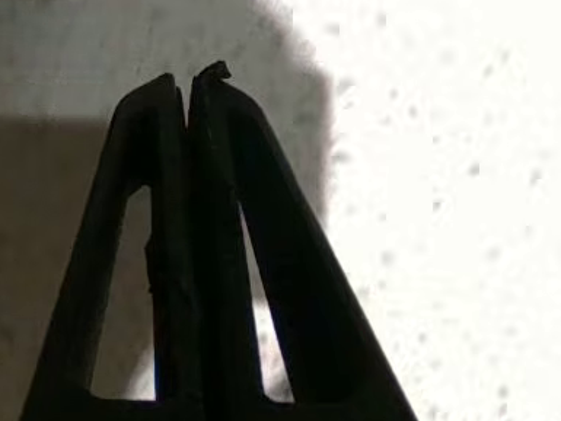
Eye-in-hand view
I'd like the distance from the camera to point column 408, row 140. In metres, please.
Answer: ~0.220 metres
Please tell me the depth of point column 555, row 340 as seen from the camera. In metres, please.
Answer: ~0.242 metres
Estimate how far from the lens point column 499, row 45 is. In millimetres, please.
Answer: ~216 millimetres
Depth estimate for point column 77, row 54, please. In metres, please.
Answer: ~0.202 metres
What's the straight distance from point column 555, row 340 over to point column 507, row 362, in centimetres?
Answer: ~1.2 centimetres
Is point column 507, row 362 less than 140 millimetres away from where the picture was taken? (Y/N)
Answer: N
